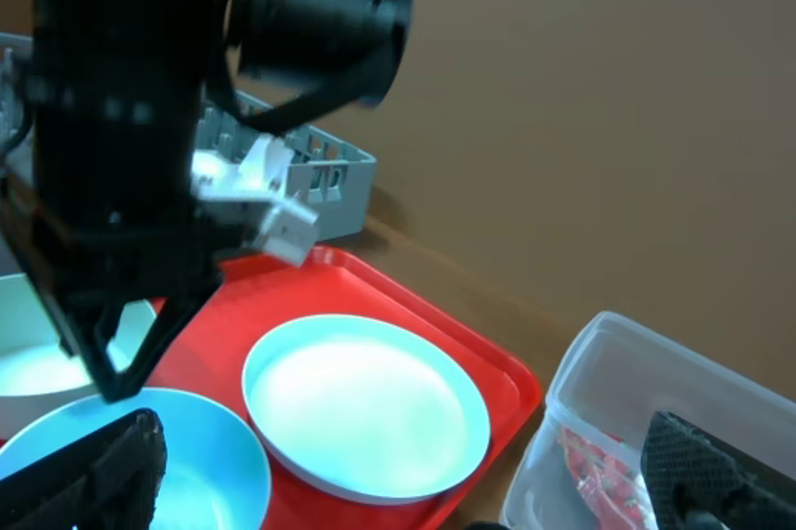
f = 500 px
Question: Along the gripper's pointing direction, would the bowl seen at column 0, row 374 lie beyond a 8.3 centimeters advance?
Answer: yes

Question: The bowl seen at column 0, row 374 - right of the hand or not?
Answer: no

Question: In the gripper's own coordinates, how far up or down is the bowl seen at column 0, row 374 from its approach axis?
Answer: 12.2 centimeters down

